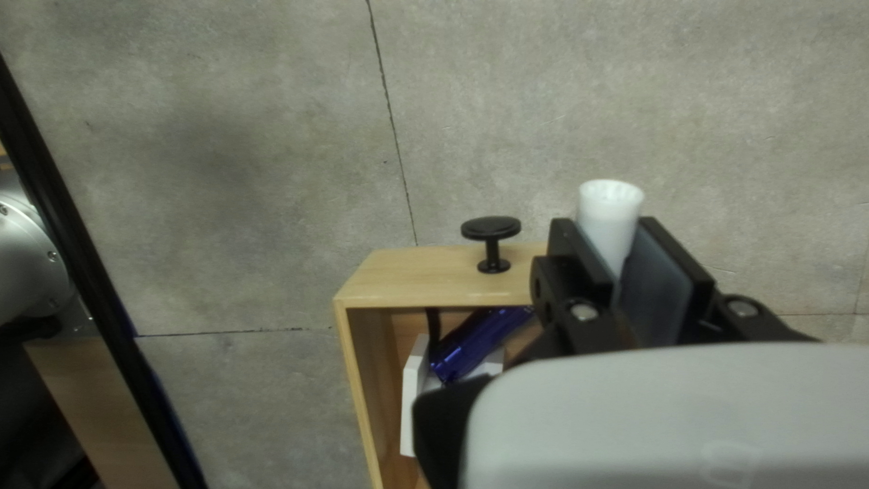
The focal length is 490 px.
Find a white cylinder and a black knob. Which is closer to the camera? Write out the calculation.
White cylinder: pixel (611, 197), depth ~ 14.9 cm
Black knob: pixel (493, 228), depth ~ 24.3 cm
Compare the depths: 14.9 < 24.3
Closer to the camera: white cylinder
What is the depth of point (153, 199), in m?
0.43
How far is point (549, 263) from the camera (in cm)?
14.6
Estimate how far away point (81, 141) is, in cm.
41.8
